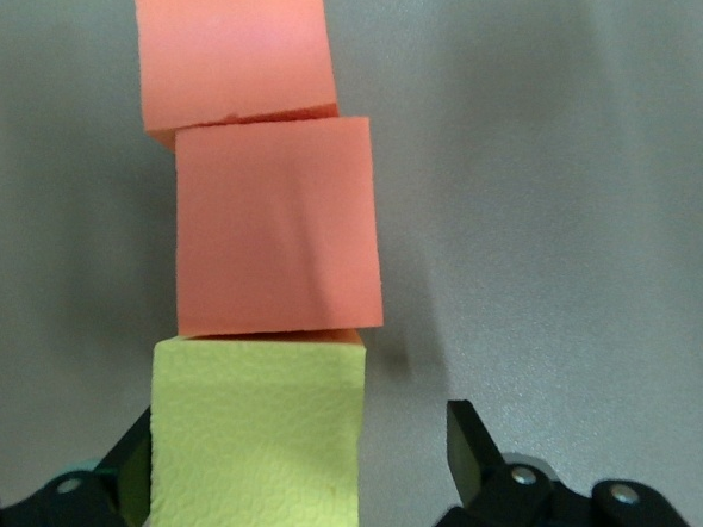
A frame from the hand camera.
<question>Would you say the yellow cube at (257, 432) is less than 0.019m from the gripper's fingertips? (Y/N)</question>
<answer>N.</answer>
